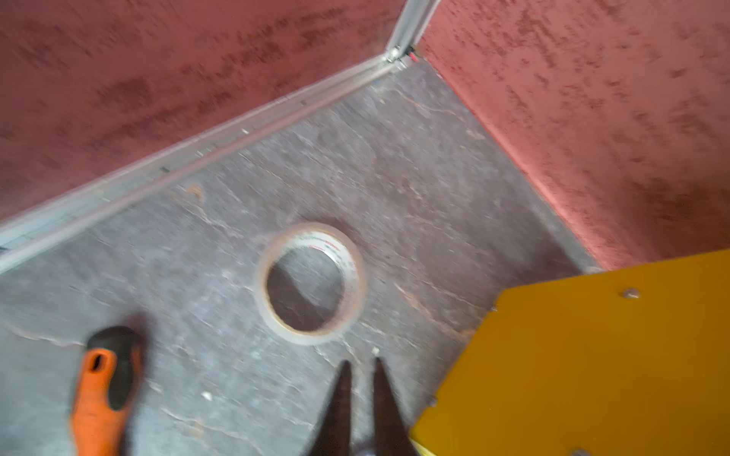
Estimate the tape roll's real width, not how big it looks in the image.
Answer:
89 mm
